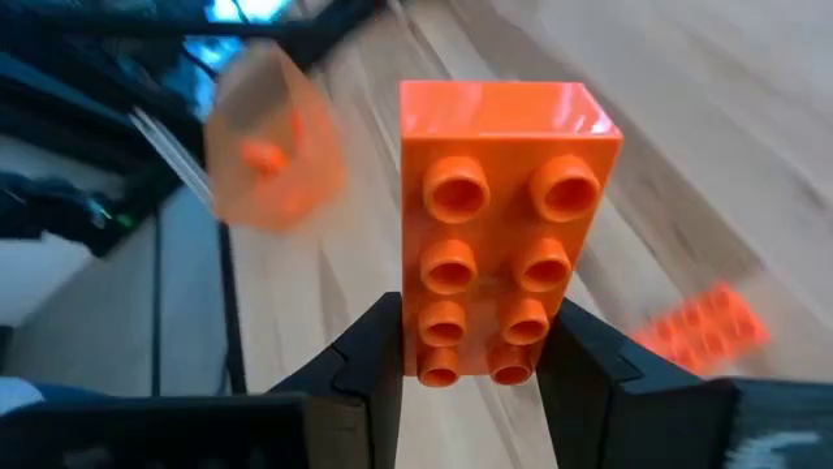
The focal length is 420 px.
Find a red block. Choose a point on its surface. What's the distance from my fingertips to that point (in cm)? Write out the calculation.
Where the fingertips would meet: pixel (465, 307), depth ≈ 10.9 cm
Red block: pixel (501, 196), depth ≈ 6.5 cm
Forward = object depth - fingertip depth = 6.5 - 10.9 = -4.4 cm
Right of the fingertips ≈ 0.1 cm
Down from the fingertips ≈ -2.5 cm
Distance = √(forward² + right² + down²) = √((-4.4)² + 0.1² + (-2.5)²) = 5.1 cm
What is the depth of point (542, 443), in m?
0.259
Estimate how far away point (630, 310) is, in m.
0.258
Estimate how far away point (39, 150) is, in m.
2.469
